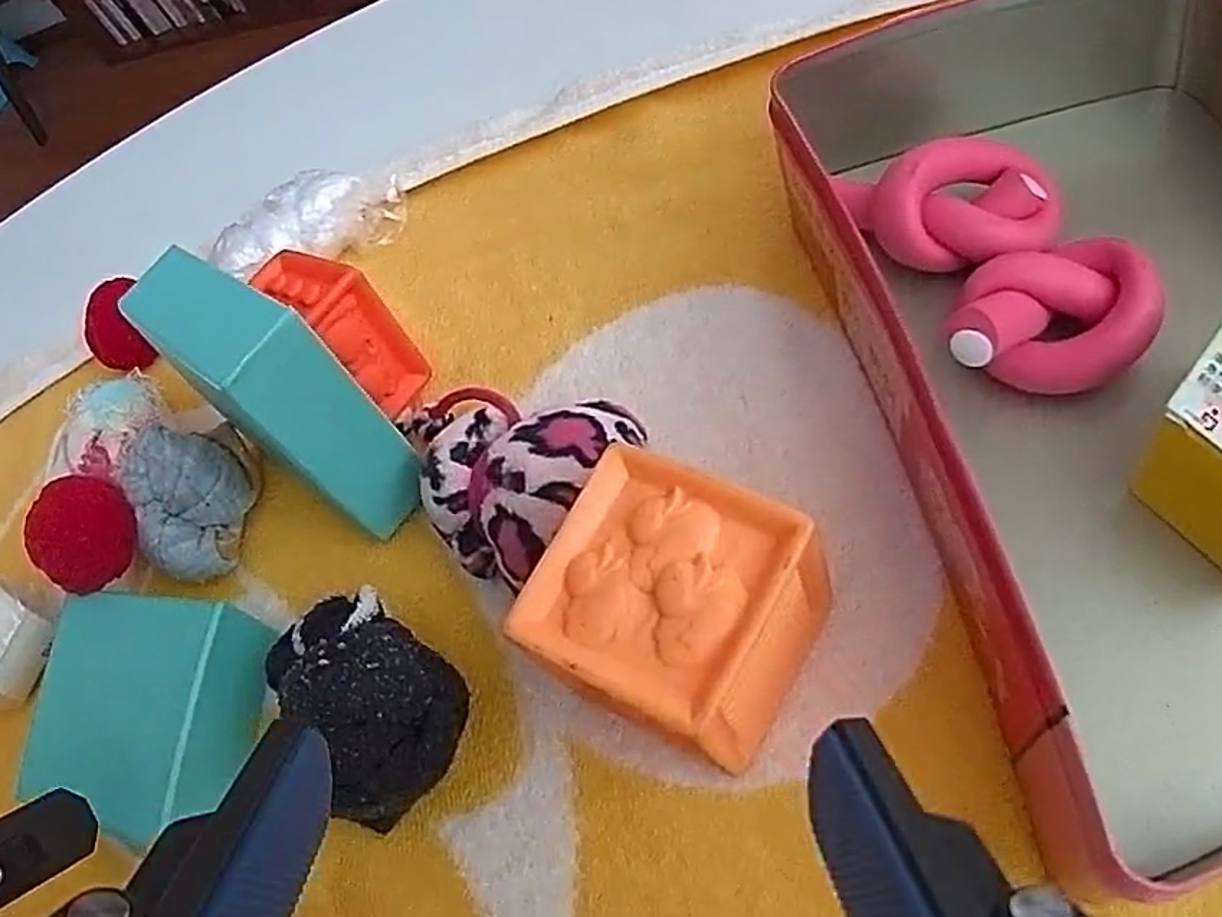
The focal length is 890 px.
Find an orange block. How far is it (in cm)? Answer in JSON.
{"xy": [675, 598], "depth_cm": 18.6}
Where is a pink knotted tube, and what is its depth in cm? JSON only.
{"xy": [1107, 285], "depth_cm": 21.0}
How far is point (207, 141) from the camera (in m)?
0.456
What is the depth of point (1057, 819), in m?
0.157
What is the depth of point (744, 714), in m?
0.192
